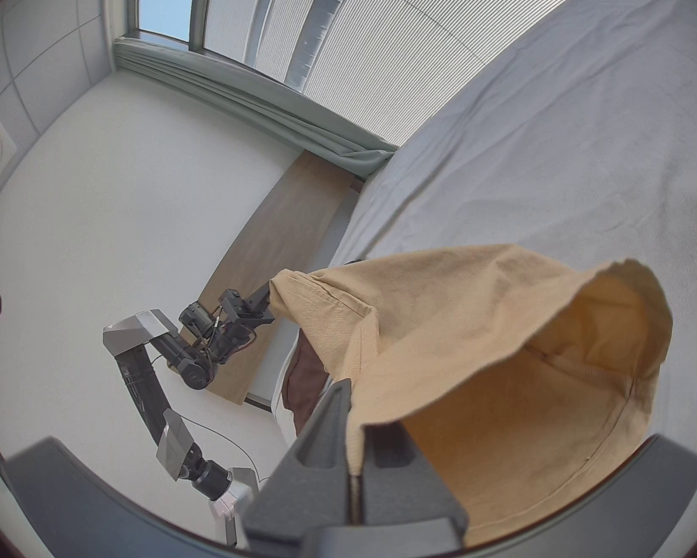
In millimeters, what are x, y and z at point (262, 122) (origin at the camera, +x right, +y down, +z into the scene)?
(-543, -967, 1132)

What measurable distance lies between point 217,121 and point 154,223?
0.835 m

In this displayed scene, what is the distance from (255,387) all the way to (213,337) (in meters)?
0.651

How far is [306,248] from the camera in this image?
1165 millimetres

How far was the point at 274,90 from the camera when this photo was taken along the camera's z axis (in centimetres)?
96.3

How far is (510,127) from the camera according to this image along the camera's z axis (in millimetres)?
323

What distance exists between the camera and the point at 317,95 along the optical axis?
1027mm

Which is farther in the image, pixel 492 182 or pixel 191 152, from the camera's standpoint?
pixel 191 152

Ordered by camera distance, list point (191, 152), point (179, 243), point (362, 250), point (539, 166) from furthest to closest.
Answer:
point (191, 152) → point (179, 243) → point (362, 250) → point (539, 166)

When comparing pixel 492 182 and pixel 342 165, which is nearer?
pixel 492 182

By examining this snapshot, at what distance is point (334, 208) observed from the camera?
1295mm

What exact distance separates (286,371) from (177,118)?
1706 millimetres

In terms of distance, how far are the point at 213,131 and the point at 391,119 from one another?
3.733ft

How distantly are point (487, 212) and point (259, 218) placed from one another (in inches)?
42.50

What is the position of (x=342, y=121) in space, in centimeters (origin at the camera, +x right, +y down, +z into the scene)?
(-3.9, -88.5, 106.8)

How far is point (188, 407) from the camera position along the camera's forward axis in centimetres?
79.9

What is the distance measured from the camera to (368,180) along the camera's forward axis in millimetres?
1297

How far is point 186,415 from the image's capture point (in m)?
0.775

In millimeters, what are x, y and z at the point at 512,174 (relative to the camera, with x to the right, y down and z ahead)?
(269, -168, 284)

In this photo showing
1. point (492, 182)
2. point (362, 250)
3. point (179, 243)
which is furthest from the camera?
point (179, 243)

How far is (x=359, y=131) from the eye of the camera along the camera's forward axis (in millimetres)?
1100

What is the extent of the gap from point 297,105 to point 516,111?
1.156 meters

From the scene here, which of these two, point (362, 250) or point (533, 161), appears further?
point (362, 250)
